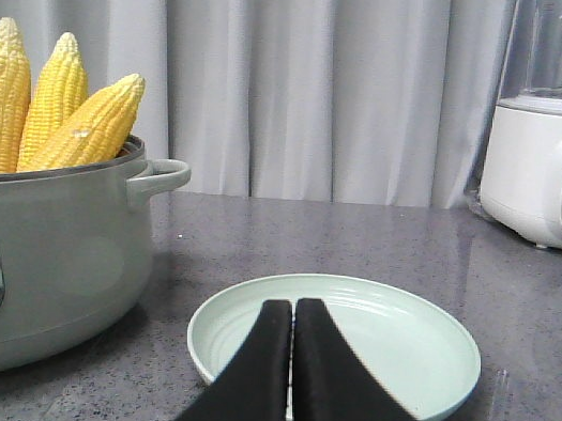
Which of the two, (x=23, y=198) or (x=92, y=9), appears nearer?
(x=23, y=198)

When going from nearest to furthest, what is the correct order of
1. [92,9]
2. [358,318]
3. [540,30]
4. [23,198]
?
[23,198] → [358,318] → [540,30] → [92,9]

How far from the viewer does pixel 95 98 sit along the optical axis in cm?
43.7

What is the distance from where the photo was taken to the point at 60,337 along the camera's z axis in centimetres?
34.8

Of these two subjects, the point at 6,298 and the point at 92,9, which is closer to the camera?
the point at 6,298

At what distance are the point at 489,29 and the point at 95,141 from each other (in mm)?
584

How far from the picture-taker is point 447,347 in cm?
37.6

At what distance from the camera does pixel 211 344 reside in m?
0.376

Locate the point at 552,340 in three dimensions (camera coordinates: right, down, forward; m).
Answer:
(0.226, 0.108, 0.438)

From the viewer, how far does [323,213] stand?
2.509 ft

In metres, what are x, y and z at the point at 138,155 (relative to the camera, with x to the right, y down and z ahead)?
(-0.105, -0.041, 0.397)

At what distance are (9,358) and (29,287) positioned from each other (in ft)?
0.154

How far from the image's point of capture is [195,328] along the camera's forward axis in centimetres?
37.4

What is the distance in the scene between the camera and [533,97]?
2.214 feet

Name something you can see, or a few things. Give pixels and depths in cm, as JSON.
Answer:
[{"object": "corn", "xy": [55, 106], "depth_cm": 45.4}, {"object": "green plate", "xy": [381, 340], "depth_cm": 40.2}]

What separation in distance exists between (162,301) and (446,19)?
0.563 m

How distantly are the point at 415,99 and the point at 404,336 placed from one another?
0.464 metres

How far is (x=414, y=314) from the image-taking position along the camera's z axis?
1.379 feet
